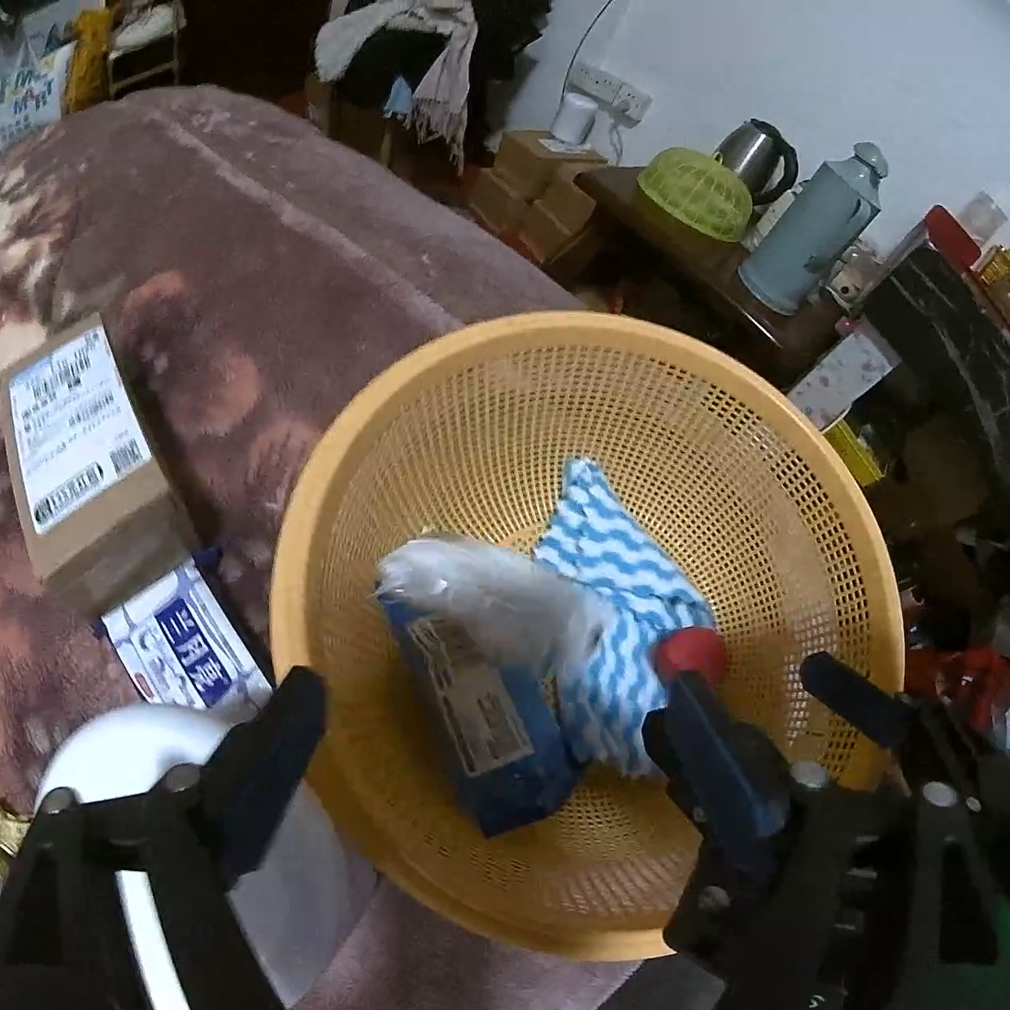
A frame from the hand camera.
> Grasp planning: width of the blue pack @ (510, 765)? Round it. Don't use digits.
Five centimetres.
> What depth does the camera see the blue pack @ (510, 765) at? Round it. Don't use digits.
Nineteen centimetres.
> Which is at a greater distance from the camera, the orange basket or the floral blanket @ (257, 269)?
The floral blanket.
